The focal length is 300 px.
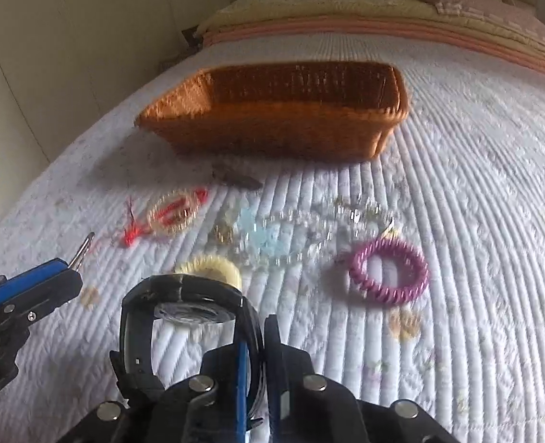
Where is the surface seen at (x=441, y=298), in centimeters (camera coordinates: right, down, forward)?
(11.0, 4.6, 16.4)

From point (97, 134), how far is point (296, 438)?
0.599m

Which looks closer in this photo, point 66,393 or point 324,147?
point 66,393

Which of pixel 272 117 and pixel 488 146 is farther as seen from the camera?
pixel 488 146

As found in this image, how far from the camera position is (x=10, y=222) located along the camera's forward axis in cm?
33.3

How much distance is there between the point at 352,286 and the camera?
7.15 inches

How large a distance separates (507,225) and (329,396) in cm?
23.4

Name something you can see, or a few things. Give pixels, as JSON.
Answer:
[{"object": "black watch", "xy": [187, 318]}]

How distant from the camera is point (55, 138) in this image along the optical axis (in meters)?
1.030

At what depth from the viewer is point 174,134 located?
30.7cm

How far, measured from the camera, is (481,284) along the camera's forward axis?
0.165m

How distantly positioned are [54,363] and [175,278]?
0.163 metres

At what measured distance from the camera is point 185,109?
0.373m

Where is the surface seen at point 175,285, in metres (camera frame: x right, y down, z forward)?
(-0.037, 0.024, 0.106)

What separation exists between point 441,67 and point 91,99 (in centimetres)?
146.8

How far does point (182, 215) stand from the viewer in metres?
0.254

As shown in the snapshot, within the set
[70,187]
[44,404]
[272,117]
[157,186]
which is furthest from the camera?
[70,187]

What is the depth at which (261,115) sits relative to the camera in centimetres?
24.3
